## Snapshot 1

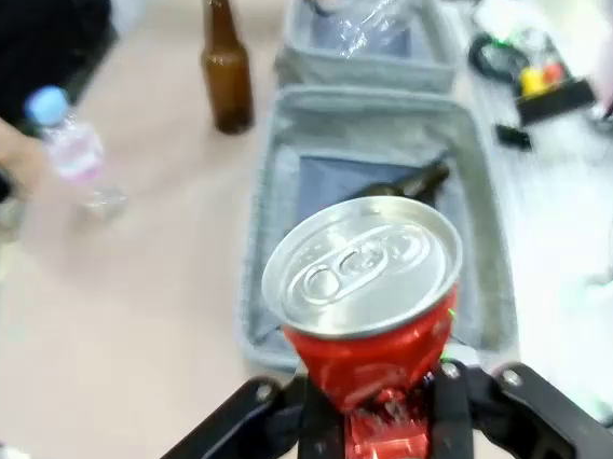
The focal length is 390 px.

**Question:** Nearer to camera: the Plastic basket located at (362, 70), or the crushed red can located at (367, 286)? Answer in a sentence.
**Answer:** In this photo, of the Plastic basket located at (362, 70) and the crushed red can located at (367, 286), the one closer to the camera is the crushed red can.

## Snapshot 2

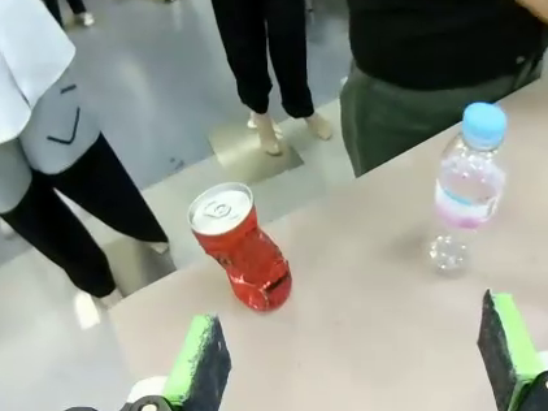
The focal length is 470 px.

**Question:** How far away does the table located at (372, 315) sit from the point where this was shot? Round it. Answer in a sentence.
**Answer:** The photo places the table located at (372, 315) at a depth of 16 inches.

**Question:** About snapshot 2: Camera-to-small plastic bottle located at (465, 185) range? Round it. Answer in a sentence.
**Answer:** The camera depth at the small plastic bottle located at (465, 185) is 13 inches.

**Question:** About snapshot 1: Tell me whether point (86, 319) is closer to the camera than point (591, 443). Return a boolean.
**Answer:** false

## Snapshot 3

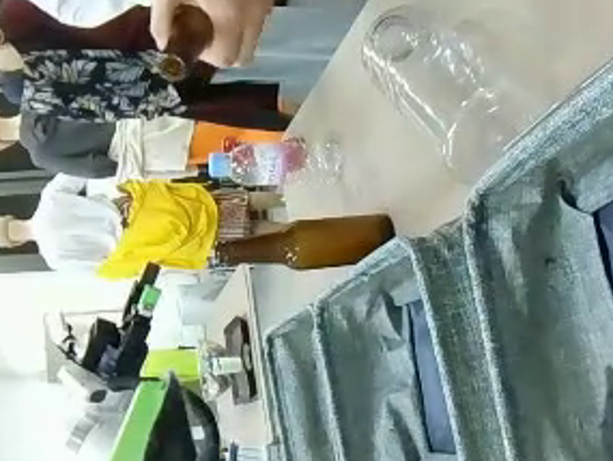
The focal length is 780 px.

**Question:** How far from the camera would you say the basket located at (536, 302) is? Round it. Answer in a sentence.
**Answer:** The basket located at (536, 302) is at a depth of 19 inches.

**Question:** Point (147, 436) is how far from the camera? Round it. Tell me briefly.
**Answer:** The camera sees point (147, 436) at a depth of 5 inches.

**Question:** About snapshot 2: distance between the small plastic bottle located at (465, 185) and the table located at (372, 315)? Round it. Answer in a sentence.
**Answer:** Measured point to point, the small plastic bottle located at (465, 185) and the table located at (372, 315) are 6 inches apart.

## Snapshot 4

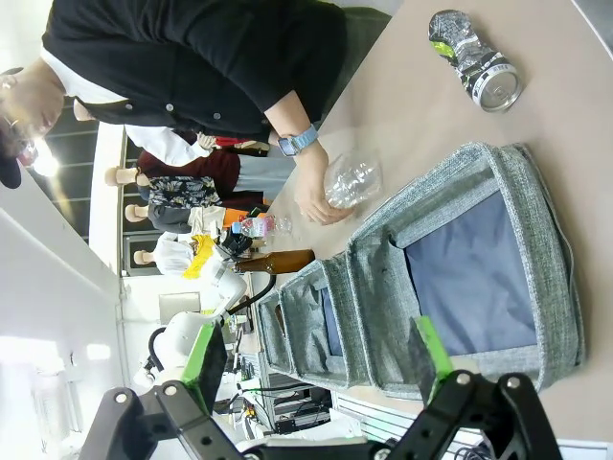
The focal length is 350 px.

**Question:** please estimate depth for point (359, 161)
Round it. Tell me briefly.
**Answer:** Point (359, 161) lies at roughly 24 inches from the camera.

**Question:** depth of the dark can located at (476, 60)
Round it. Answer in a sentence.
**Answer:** The z-distance from the camera to the dark can located at (476, 60) is 11 inches.

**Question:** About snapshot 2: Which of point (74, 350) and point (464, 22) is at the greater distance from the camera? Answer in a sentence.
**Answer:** Checking point (74, 350) against point (464, 22), the farther from the camera turns out to be point (74, 350).

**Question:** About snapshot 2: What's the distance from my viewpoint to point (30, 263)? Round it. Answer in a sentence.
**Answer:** As far as I can tell, point (30, 263) is 62 inches from the camera.

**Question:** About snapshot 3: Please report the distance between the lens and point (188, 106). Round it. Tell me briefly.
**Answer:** The z-distance from the camera to point (188, 106) is 88 inches.

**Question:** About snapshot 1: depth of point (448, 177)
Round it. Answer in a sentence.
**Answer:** Seen from the camera, point (448, 177) lies at a depth of 17 inches.

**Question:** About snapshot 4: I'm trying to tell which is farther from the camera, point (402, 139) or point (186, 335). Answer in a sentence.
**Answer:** Ranking point (402, 139) and point (186, 335) by depth, the farther comes out as point (186, 335).

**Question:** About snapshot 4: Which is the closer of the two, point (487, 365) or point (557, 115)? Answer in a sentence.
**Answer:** Of point (557, 115) and point (487, 365), the one nearer the lens is point (557, 115).

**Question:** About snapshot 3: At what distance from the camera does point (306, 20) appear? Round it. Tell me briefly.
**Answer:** Point (306, 20) is at a depth of 89 inches.

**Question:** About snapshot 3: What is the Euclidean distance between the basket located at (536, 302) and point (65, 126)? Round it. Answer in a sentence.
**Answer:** The vector from the basket located at (536, 302) to point (65, 126) has a length of 99 inches.

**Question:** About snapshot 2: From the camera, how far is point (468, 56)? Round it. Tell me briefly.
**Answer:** The z-distance from the camera to point (468, 56) is 22 inches.

